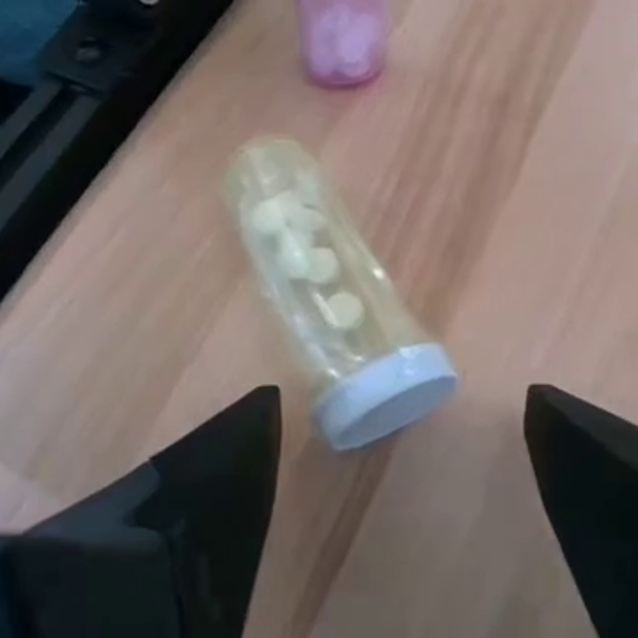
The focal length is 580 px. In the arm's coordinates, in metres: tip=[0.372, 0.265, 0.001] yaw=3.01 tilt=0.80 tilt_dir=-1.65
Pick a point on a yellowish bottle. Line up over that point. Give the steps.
Yellowish bottle: at (381, 371)
Spot straight below the gripper: (416, 418)
Offset right in the image ≈ -0.007 m
Offset up in the image ≈ 0.005 m
Image right, in the arm's axes = (cos(yaw), sin(yaw)) = (cos(3.01), sin(3.01)) = (-0.991, 0.131)
Image up, in the arm's axes = (-sin(yaw), cos(yaw)) = (-0.131, -0.991)
Move = offset right × image right + offset up × image up = -0.007 × (-0.991, 0.131) + 0.005 × (-0.131, -0.991) = (0.006, -0.006) m
Goal = tip + move = (0.372, 0.265) + (0.006, -0.006) = (0.378, 0.259) m
Length of the move = √(0.006² + (-0.006)²) = 0.008 m
Lined up already (within 0.02 m)? 0.008 < 0.02, so yes
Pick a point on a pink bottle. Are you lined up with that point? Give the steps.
Pink bottle: at (353, 54)
Spot straight below the gripper: (416, 418)
Offset right in the image ≈ -0.012 m
Offset up in the image ≈ 0.090 m
Image right, in the arm's axes = (cos(yaw), sin(yaw)) = (cos(3.01), sin(3.01)) = (-0.991, 0.131)
Image up, in the arm's axes = (-sin(yaw), cos(yaw)) = (-0.131, -0.991)
Move = offset right × image right + offset up × image up = -0.012 × (-0.991, 0.131) + 0.090 × (-0.131, -0.991) = (0.000, -0.091) m
Goal = tip + move = (0.372, 0.265) + (0.000, -0.091) = (0.372, 0.174) m
Length of the move = √(0.000² + (-0.091)²) = 0.091 m
Lined up (within 0.02 m)? 0.091 ≥ 0.02, so no
